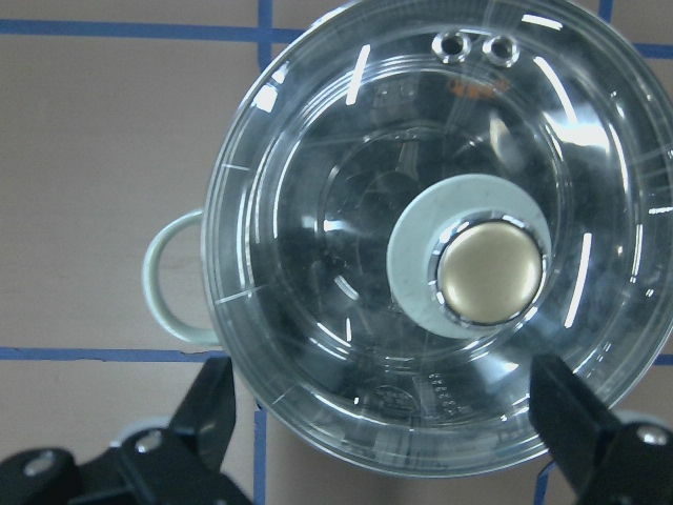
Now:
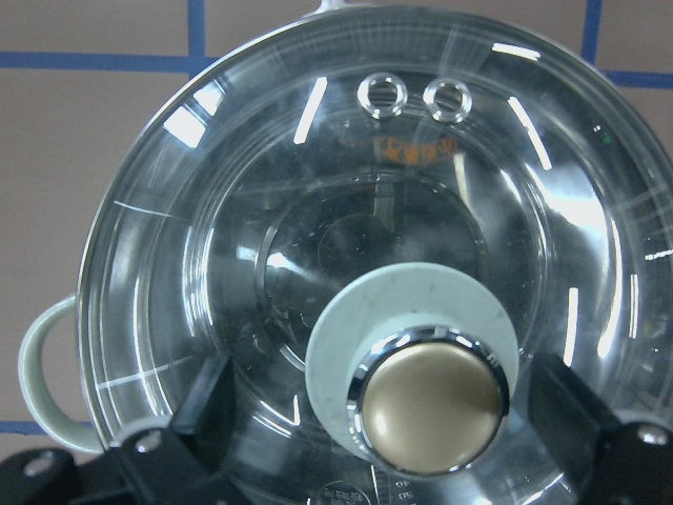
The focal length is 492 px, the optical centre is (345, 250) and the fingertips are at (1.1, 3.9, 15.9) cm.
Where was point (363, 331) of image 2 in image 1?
[435, 225]
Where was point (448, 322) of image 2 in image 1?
[502, 208]
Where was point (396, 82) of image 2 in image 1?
[463, 36]
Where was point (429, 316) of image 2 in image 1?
[487, 207]
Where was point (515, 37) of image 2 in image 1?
[548, 1]
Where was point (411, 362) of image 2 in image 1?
[476, 238]
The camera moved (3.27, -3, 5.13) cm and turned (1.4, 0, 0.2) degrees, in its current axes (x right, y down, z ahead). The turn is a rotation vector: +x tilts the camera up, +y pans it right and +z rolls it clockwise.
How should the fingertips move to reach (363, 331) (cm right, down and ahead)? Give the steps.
In image 1: (435, 225)
Lens distortion: small
With the camera's turn undone = (435, 225) rotated by (-1.4, 0, -0.2) degrees = (435, 237)
Shift in y = 237 − 331 = -94 px
Pixels from centre = 237 − 250 = -13 px
Depth = (focal length × move down − pixels from centre × move ahead) / shift = (492 × (-3) − (-13) × 5.13) / (-94) = (-1476 − (-66.69)) / (-94) = -1409.31 / (-94) = 15.0 cm
Right of the camera = (x − centre x) × depth / focal length = (363 − 345) × 15.0 / 492 = 0.5 cm
Down from the camera = (y − centre y) × depth / focal length = (331 − 250) × 15.0 / 492 = 2.5 cm
Offset = (right, down, depth) − fingertips = (0.5, 2.5, 15.0) − (1.1, 3.9, 15.9) = (-0.6, -1.4, -0.9) cm
If I closed now, would that point be between the fingertips? maybe
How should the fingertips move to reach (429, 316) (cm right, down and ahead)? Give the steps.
In image 1: (487, 207)
Lens distortion: small
With the camera's turn undone = (487, 207) rotated by (-1.4, 0, -0.2) degrees = (487, 219)
Shift in y = 219 − 316 = -97 px
Pixels from centre = 219 − 250 = -31 px
Depth = (focal length × move down − pixels from centre × move ahead) / shift = (492 × (-3) − (-31) × 5.13) / (-97) = (-1476 − (-159.03)) / (-97) = -1316.97 / (-97) = 13.6 cm
Right of the camera = (x − centre x) × depth / focal length = (429 − 345) × 13.6 / 492 = 2.3 cm
Down from the camera = (y − centre y) × depth / focal length = (316 − 250) × 13.6 / 492 = 1.8 cm
Offset = (right, down, depth) − fingertips = (2.3, 1.8, 13.6) − (1.1, 3.9, 15.9) = (1.2, -2.1, -2.3) cm
If I closed now, would that point be between the fingertips? no
